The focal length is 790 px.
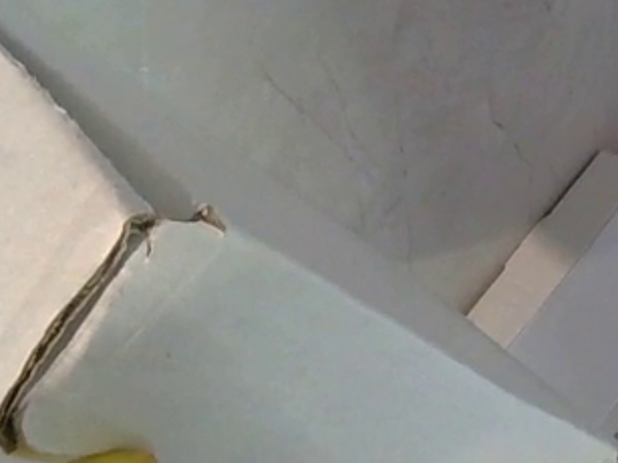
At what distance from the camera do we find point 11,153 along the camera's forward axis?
0.317 feet

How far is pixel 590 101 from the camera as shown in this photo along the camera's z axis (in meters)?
0.382

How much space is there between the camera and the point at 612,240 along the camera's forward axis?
39.7cm

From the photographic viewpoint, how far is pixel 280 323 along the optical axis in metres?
0.101

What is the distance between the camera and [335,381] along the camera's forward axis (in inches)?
4.43

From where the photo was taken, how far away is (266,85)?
0.248 m

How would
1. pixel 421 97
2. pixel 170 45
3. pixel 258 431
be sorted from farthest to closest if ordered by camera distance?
pixel 421 97, pixel 170 45, pixel 258 431

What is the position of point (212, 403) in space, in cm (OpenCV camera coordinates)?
(-1.2, 2.1, 10.1)

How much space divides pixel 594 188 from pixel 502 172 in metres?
0.070

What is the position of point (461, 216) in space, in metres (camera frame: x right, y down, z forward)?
(0.070, -0.007, 0.355)

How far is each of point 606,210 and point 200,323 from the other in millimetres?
337

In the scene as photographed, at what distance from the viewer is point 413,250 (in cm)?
34.3

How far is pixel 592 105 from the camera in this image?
385 mm

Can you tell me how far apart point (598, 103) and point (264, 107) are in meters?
0.212

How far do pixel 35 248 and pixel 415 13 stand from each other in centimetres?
21.2

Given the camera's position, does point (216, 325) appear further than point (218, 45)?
No

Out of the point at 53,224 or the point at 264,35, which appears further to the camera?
the point at 264,35
